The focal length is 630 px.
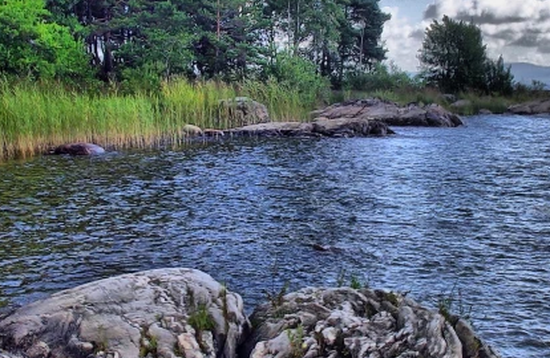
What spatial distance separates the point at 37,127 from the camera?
1893 cm

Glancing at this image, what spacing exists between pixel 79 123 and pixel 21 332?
16249 mm

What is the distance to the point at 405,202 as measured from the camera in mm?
12425

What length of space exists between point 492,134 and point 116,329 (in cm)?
2589

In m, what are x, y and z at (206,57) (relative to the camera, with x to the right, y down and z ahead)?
(-4.85, -8.62, 44.02)

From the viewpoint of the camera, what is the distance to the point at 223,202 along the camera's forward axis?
1219 cm

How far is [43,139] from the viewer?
19.1m

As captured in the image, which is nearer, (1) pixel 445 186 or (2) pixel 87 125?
(1) pixel 445 186

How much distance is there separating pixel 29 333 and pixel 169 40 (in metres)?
31.1

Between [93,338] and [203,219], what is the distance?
19.0 feet

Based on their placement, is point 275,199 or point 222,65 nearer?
point 275,199

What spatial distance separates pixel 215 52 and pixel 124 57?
7.19 metres

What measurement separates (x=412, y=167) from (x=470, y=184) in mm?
3007

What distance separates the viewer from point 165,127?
23.2 meters

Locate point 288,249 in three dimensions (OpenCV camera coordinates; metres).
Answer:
(0.19, 0.98, 8.81)

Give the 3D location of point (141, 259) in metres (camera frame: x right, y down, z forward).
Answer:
(-1.74, 1.04, 8.21)

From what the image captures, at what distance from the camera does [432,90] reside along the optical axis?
4817 centimetres

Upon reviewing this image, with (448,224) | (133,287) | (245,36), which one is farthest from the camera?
(245,36)

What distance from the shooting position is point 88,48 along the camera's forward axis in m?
38.7

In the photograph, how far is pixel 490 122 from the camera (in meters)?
35.7

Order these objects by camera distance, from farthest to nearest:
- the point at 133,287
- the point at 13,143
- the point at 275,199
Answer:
the point at 13,143 > the point at 275,199 > the point at 133,287

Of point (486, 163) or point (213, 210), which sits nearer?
point (213, 210)

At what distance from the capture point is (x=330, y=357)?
4.45 meters
